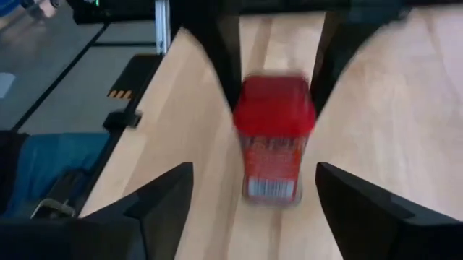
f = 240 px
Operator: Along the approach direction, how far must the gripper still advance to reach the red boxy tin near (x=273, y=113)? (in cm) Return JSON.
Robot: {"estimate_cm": 2.8}
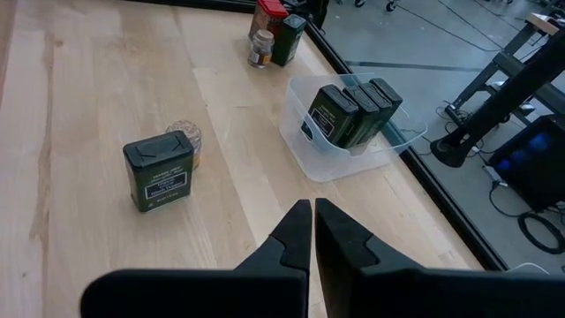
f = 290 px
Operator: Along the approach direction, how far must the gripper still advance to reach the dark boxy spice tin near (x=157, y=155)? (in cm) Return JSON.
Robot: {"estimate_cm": 14.8}
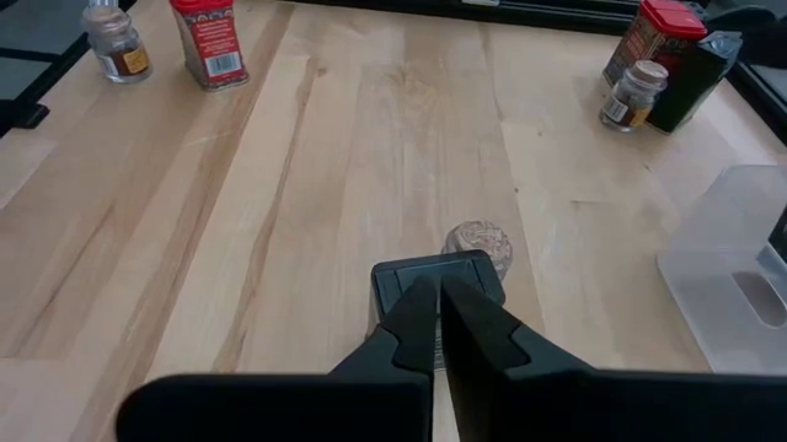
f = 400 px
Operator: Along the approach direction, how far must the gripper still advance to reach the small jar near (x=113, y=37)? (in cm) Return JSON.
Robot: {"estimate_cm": 28.8}
